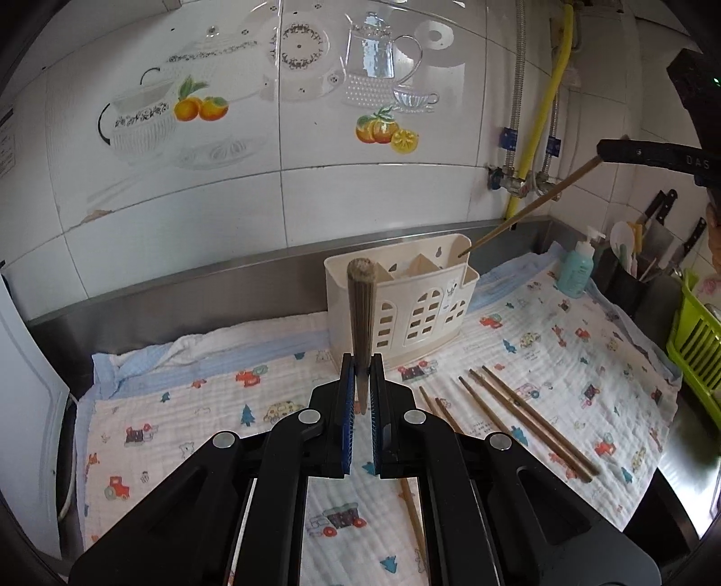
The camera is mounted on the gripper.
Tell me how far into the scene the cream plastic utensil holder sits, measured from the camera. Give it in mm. 305 mm
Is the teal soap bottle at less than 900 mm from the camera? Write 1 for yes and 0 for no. 1
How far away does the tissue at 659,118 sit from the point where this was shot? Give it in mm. This photo doesn't show any tissue.
